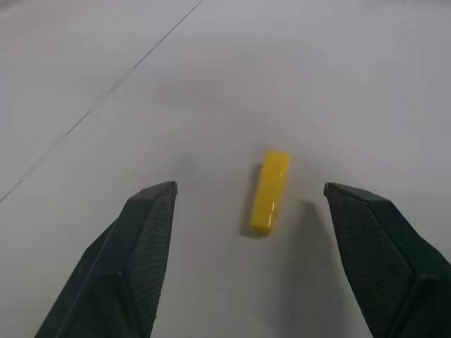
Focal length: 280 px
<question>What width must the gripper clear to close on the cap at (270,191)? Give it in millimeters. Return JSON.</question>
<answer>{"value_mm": 11}</answer>
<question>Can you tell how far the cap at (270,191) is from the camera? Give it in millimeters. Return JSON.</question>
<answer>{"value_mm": 111}</answer>
